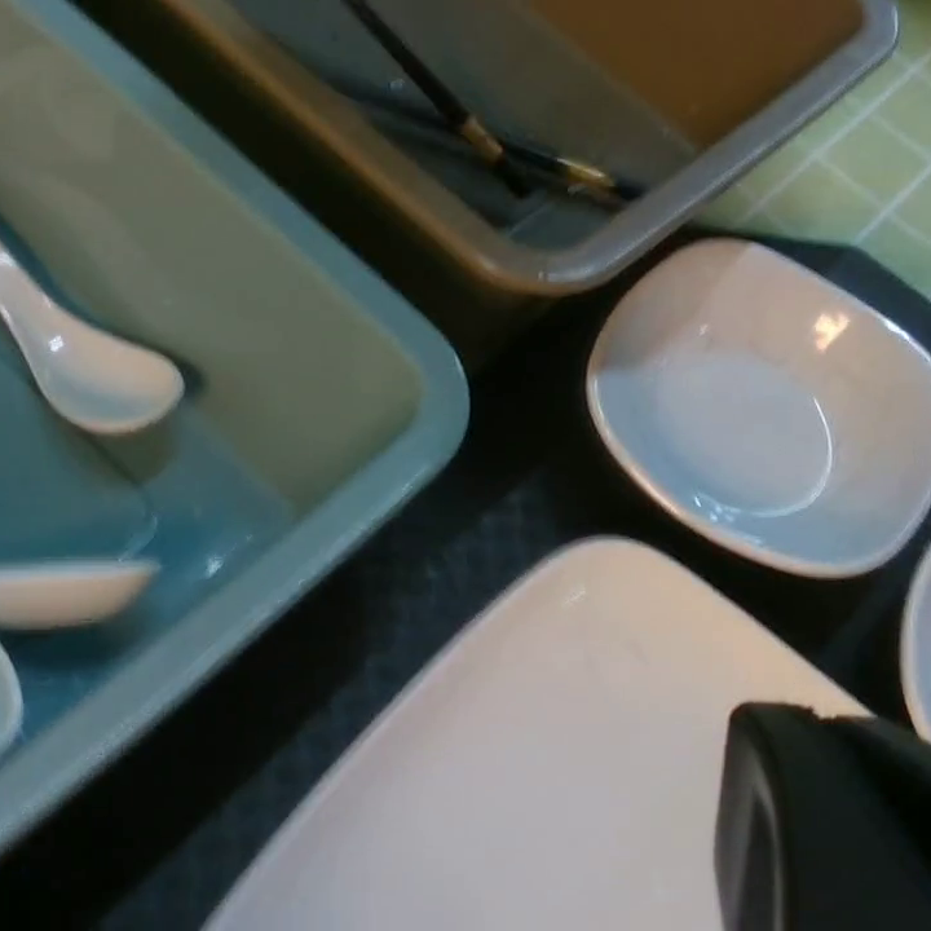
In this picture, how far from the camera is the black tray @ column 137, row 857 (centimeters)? 31.8 cm
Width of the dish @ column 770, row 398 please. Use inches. 4.9 in
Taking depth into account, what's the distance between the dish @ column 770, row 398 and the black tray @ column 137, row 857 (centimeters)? 27.4 cm
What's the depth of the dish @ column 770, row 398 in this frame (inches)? 17.1 in
